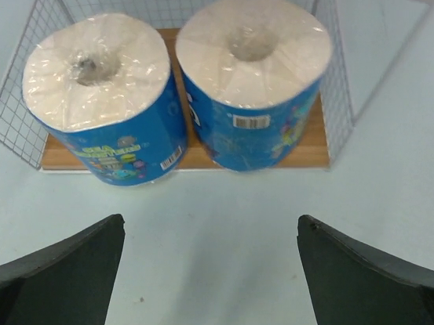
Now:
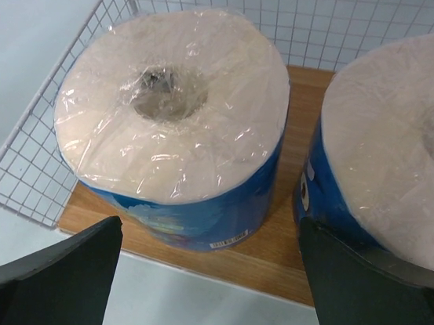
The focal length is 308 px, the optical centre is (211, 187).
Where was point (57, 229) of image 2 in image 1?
[41, 168]
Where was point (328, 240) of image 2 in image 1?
on the gripper
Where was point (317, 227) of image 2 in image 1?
on the gripper
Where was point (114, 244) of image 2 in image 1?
on the gripper
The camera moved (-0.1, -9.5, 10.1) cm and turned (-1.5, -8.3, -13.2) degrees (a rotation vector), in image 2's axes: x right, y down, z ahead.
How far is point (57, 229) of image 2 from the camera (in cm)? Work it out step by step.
Match in image 1: (41, 168)
Lens distortion: small
Without the rotation = (41, 168) rotated by (1.5, 8.3, 13.2) degrees = (103, 130)
Disparity in y = 130 - 229 = -99 px
Pixels from centre = 130 - 187 = -57 px
Depth = (focal length * move down - pixels from centre * move ahead) / disparity = (308 * (-9.5) - (-57) * 10.1) / (-99) = (-2926 - (-575.7)) / (-99) = -2350.3 / (-99) = 23.7 cm
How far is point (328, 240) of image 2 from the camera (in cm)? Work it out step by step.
Match in image 1: it moves with the camera, so can't triangulate
Estimated depth ≈ 11.1 cm
